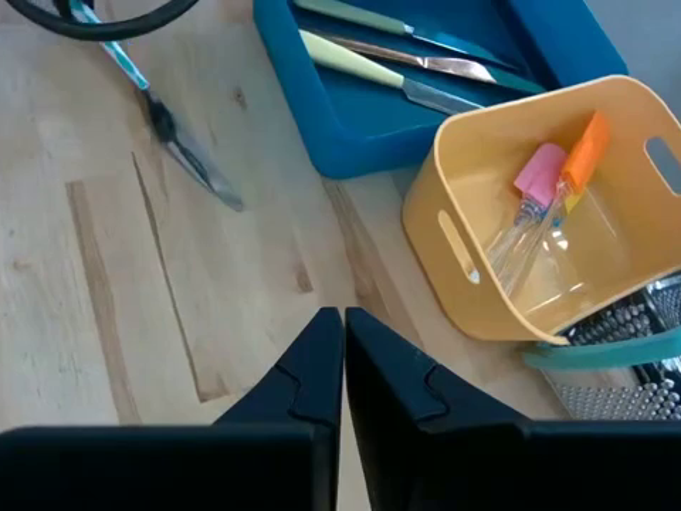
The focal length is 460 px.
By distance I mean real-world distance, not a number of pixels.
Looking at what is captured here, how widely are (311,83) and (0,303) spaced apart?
219 millimetres

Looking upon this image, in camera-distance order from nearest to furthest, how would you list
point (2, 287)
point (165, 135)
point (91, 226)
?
1. point (2, 287)
2. point (91, 226)
3. point (165, 135)

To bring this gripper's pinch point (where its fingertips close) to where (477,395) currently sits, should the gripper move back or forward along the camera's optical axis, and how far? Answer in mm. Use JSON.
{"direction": "back", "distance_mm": 41}

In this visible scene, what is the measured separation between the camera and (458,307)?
304 millimetres

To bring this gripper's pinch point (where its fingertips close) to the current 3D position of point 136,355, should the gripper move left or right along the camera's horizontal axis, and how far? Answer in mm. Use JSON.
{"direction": "left", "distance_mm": 119}

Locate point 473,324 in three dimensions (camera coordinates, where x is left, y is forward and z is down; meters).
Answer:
(-0.084, 0.303, 0.044)

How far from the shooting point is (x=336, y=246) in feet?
1.039

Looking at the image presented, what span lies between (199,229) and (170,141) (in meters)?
0.067

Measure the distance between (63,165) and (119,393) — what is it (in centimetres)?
14.7

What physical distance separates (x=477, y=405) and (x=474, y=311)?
0.236 meters

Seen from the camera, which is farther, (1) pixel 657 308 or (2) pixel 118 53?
(2) pixel 118 53

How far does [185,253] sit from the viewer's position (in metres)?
0.284

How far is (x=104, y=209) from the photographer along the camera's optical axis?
0.911ft

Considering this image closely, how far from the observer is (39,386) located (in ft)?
0.773

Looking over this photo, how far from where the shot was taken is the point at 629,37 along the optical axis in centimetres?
52.0

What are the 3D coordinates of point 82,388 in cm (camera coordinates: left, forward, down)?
(14.1, 24.2, 7.2)

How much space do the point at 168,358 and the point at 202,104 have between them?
0.585 ft

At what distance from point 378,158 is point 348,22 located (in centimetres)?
15.2

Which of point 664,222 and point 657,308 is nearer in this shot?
point 657,308

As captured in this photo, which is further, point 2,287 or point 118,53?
point 118,53

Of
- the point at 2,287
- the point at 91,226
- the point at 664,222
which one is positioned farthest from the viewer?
the point at 664,222

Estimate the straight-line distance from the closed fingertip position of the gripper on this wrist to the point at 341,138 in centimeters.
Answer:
18.6

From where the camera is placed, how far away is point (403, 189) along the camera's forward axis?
34.8cm

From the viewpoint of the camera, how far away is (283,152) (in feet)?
1.080

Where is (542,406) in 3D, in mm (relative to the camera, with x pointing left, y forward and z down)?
(-135, 321, 102)

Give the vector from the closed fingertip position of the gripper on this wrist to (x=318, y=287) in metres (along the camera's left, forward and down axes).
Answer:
(0.018, 0.193, 0.003)

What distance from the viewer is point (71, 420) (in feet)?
0.771
